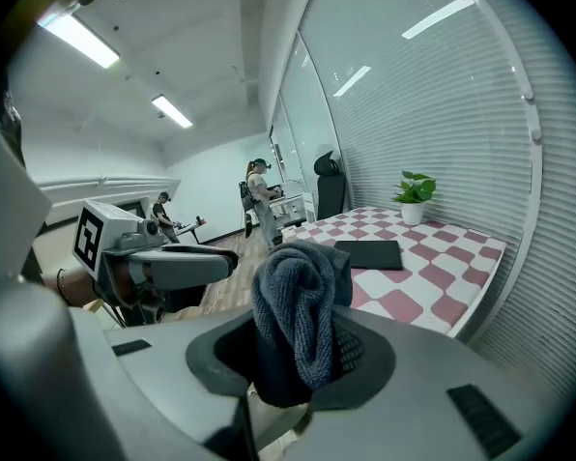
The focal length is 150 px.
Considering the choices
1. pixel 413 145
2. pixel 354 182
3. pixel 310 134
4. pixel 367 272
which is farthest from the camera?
pixel 310 134

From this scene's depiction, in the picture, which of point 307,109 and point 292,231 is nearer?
point 292,231

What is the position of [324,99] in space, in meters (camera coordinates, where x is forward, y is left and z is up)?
(0.904, -0.284, 1.045)

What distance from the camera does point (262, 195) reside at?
6.419 ft

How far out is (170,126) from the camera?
2597mm

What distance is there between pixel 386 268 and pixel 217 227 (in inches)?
168.39

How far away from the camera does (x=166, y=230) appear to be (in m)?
2.808

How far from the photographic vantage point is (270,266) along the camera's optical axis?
0.089 metres

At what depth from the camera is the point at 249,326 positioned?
0.078 metres

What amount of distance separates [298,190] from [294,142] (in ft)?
2.386

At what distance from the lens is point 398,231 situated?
49.1 centimetres

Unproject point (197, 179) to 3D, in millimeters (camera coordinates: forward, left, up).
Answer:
(3549, 2502, 1412)

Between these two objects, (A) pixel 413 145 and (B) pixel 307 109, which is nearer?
(A) pixel 413 145

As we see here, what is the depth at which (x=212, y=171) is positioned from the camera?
357.6 centimetres

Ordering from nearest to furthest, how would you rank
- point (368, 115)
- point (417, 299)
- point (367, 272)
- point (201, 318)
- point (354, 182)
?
point (201, 318)
point (417, 299)
point (367, 272)
point (368, 115)
point (354, 182)

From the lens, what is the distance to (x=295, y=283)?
7.8 cm

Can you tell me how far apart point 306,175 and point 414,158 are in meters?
1.552

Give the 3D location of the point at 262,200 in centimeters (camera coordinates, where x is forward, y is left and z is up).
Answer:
(197.4, 35.5, 41.4)

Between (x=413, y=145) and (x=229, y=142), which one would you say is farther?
(x=229, y=142)

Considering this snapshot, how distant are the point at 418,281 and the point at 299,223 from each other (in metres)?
1.287

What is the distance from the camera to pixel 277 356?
0.253 ft

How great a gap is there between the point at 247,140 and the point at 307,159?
2.742 metres

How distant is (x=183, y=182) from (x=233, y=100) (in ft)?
8.371
